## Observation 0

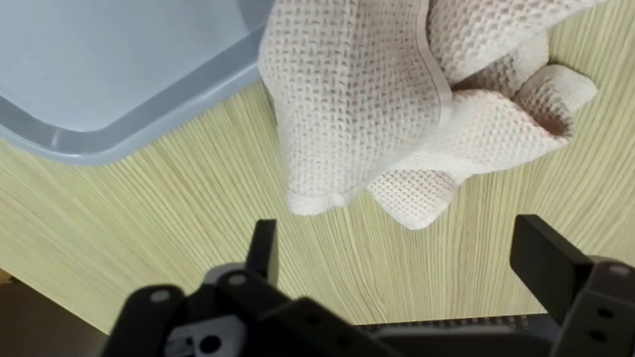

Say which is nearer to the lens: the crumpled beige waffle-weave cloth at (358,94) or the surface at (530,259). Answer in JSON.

{"result": "surface at (530,259)"}

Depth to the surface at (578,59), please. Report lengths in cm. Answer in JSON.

{"result_cm": 26.4}

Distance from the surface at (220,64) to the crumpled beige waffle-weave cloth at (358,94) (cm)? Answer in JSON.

{"result_cm": 10.4}

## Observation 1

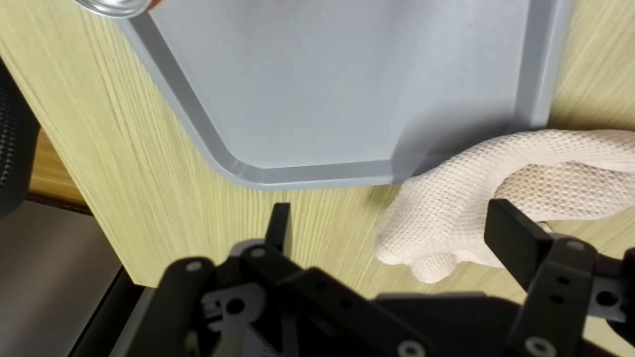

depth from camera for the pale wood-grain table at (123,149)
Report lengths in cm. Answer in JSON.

{"result_cm": 40.3}

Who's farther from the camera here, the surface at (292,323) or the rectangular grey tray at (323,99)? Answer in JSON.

{"result": "rectangular grey tray at (323,99)"}

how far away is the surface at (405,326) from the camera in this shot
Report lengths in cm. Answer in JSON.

{"result_cm": 7.4}

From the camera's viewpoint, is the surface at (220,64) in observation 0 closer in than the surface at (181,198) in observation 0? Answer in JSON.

{"result": true}

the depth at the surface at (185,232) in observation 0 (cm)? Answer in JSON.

{"result_cm": 41.8}

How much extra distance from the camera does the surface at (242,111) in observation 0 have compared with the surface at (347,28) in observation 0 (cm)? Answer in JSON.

{"result_cm": 10.7}

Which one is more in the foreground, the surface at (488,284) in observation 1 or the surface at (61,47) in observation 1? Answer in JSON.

{"result": "surface at (61,47) in observation 1"}

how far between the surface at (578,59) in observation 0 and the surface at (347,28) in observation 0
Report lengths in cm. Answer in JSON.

{"result_cm": 15.8}

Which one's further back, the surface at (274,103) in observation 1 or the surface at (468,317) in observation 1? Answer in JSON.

{"result": "surface at (274,103) in observation 1"}

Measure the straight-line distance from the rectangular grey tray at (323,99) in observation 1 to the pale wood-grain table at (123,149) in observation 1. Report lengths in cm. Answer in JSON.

{"result_cm": 24.3}

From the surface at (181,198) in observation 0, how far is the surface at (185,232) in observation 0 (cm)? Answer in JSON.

{"result_cm": 5.3}

